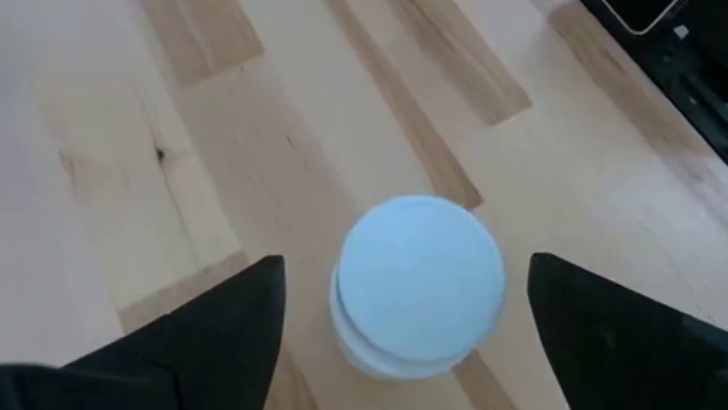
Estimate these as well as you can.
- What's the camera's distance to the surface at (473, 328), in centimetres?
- Approximately 9.8cm.
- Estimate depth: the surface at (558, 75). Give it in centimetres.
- About 20.6cm from the camera.
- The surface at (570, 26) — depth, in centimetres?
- That's 21.6cm.
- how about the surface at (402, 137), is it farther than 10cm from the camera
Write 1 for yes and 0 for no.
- 1
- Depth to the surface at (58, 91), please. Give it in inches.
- It's roughly 7.6in from the lens.
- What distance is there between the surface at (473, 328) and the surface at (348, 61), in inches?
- About 5.5in.
